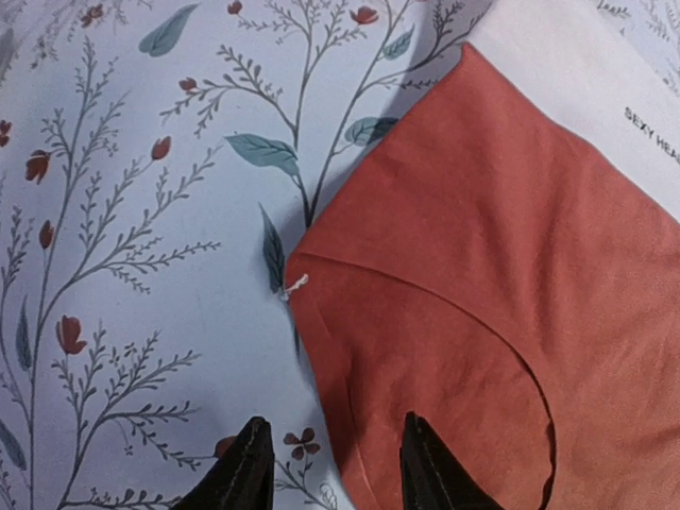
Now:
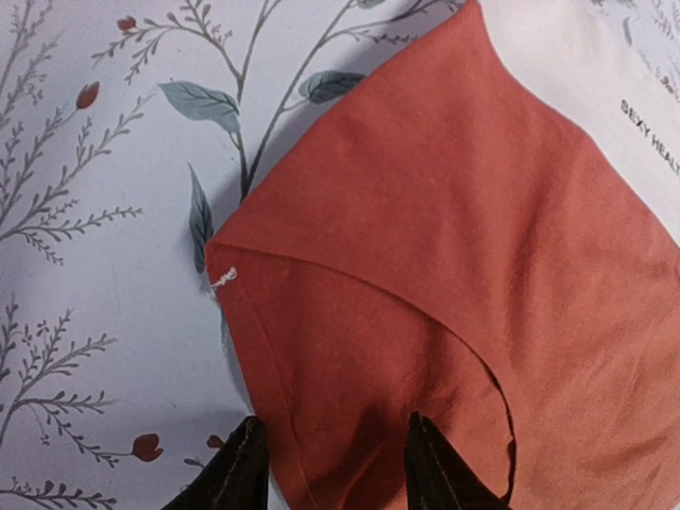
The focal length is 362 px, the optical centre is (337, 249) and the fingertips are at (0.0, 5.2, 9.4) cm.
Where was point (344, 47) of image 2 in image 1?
[378, 95]
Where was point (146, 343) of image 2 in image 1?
[228, 356]
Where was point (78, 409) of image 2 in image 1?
[163, 419]
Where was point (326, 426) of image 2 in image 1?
[380, 409]
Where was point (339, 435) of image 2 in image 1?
[392, 418]
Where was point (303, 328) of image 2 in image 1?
[361, 326]
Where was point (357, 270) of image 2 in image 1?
[406, 275]
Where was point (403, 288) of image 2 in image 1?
[444, 289]
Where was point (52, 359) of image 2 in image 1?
[139, 376]
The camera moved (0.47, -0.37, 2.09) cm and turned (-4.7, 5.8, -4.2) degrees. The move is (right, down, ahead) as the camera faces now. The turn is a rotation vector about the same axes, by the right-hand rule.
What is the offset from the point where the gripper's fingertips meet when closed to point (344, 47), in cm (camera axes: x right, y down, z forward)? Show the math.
In image 1: (378, 95)
Lens distortion: too large to triangulate
Depth by eye ≈ 10.0 cm
Right of the camera ≈ 0.2 cm
Down from the camera ≈ -6.2 cm
From the fingertips = (right, down, depth) − fingertips = (0.2, -6.2, 10.0) − (0.0, 5.2, 9.4) = (0.2, -11.4, 0.6) cm
Between the fingers? no
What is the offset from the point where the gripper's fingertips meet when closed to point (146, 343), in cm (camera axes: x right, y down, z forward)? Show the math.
In image 1: (228, 356)
Lens distortion: too large to triangulate
Depth by eye ≈ 9.1 cm
Right of the camera ≈ -5.4 cm
Down from the camera ≈ 2.7 cm
From the fingertips = (right, down, depth) − fingertips = (-5.4, 2.7, 9.1) − (0.0, 5.2, 9.4) = (-5.4, -2.5, -0.3) cm
Between the fingers? no
